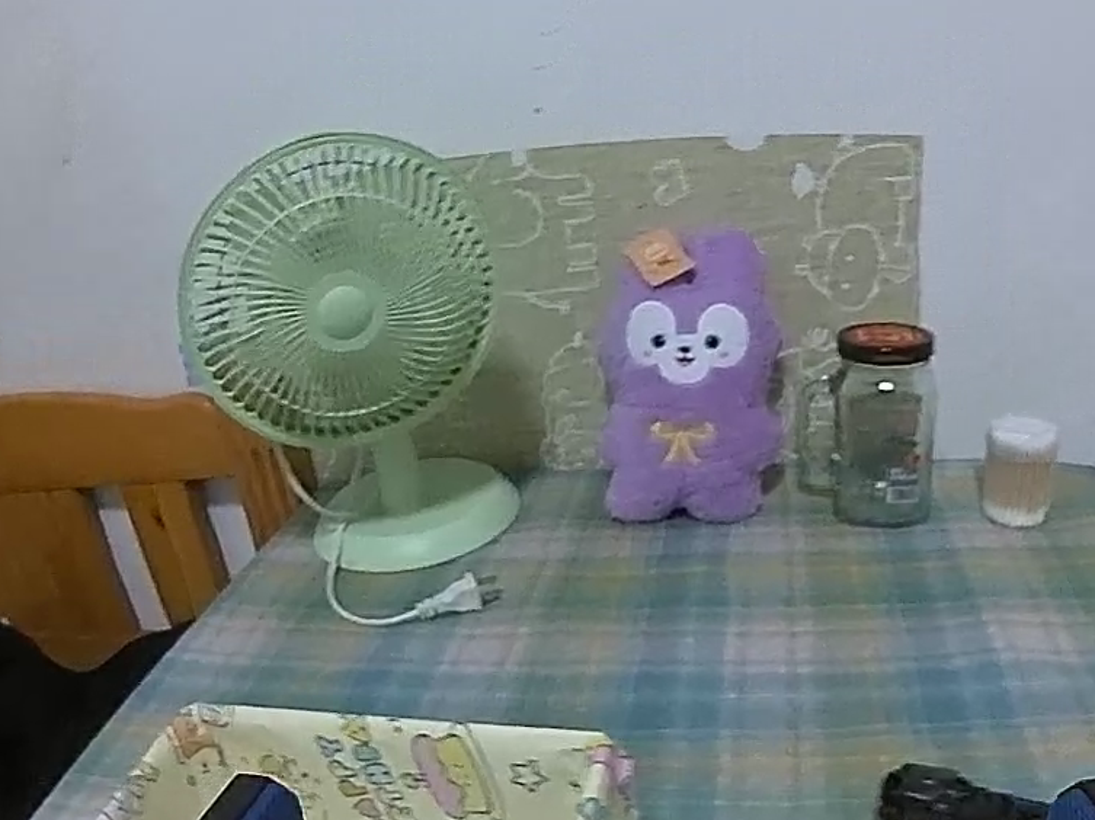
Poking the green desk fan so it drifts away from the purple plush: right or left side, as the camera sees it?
right
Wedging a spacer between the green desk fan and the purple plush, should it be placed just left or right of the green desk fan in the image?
right
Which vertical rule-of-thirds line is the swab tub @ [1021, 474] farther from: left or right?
left
